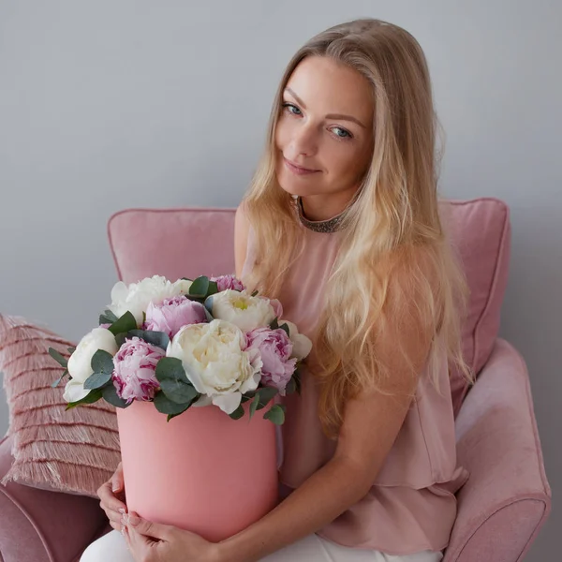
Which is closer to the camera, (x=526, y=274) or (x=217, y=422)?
(x=217, y=422)

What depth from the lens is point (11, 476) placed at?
4.52ft

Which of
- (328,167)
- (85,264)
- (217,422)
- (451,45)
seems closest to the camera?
(217,422)

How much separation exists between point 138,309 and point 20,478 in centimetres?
52

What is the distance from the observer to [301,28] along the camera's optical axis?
189 centimetres

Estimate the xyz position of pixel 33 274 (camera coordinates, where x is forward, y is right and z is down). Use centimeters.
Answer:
(221, -75, -2)

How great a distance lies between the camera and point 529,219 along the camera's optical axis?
1.91 metres

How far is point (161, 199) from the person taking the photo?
6.85ft

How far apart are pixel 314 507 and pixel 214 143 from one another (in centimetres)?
112

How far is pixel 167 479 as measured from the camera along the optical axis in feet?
3.56

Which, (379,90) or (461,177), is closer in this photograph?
(379,90)

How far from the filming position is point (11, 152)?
6.91ft

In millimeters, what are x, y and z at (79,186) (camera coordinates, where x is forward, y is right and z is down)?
(2104, -587, -274)

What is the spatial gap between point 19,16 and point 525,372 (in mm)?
1630

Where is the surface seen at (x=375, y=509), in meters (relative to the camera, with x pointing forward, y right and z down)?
(1.30, 0.17, 0.41)

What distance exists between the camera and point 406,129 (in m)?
1.25

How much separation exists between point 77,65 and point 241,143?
51 cm

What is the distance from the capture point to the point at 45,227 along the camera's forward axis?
2156 mm

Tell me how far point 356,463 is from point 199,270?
710 mm

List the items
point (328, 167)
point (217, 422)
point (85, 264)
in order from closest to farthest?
point (217, 422) < point (328, 167) < point (85, 264)

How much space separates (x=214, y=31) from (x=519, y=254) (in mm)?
1009

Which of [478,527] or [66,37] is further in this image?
[66,37]

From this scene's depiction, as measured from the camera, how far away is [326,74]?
1237mm
